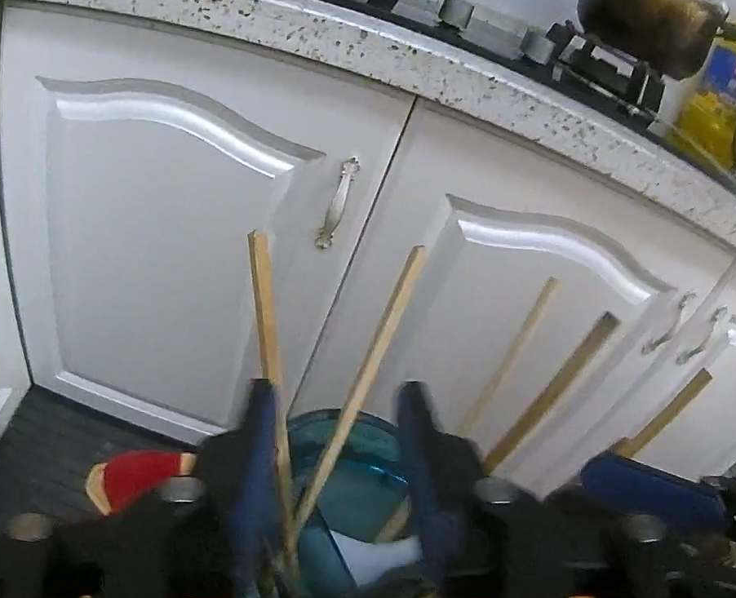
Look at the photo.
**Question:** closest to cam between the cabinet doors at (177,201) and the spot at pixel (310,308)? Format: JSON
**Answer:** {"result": "cabinet doors at (177,201)"}

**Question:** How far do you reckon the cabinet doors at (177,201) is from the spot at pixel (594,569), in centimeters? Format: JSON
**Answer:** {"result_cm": 52.0}

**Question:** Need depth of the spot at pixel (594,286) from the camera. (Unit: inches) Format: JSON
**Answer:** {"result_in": 21.4}

